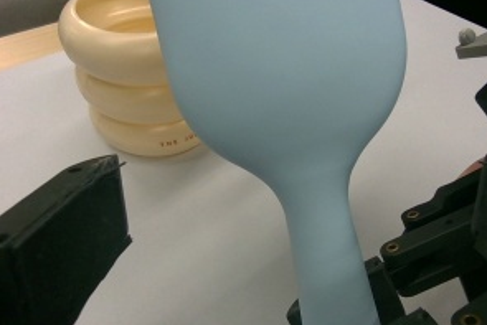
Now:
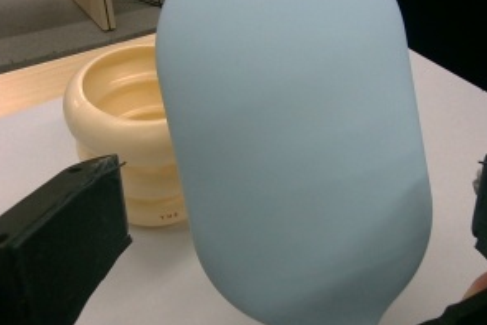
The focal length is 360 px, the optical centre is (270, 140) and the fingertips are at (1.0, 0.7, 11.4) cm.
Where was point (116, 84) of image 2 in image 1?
[115, 18]
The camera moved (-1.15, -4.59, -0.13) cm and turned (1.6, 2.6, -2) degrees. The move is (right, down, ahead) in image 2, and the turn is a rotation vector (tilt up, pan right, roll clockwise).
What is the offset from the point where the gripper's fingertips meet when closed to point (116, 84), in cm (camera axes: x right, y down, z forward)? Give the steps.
In image 1: (115, 18)
Lens distortion: small
Without the rotation = (115, 18) rotated by (-1.6, -2.6, 2) degrees = (101, 21)
Disparity in y = 21 - 84 = -63 px
Pixels from centre = 21 - 140 = -119 px
Depth = (focal length * move down - pixels from centre * move ahead) / disparity = (360 * (-4.59) - (-119) * (-0.13)) / (-63) = (-1652.4 - 15.47) / (-63) = -1667.87 / (-63) = 26.5 cm
Right of the camera ~ -11.5 cm
Down from the camera ~ -4.1 cm
From the fingertips = (right, down, depth) - fingertips = (-11.5, -4.1, 26.5) - (1.0, 0.7, 11.4) = (-12.5, -4.8, 15.1) cm
Would closing now pinch that exact spot? no
